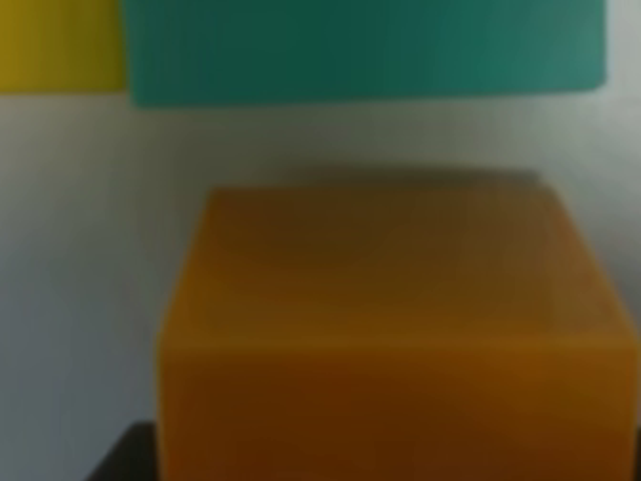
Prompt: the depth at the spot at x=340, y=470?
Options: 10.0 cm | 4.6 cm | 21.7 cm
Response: 10.0 cm

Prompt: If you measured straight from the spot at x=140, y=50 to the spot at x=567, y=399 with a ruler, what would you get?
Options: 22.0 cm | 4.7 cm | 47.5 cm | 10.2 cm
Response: 4.7 cm

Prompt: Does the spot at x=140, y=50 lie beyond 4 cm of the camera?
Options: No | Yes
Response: Yes

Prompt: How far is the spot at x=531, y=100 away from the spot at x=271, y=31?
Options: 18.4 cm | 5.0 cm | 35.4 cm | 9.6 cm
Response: 5.0 cm

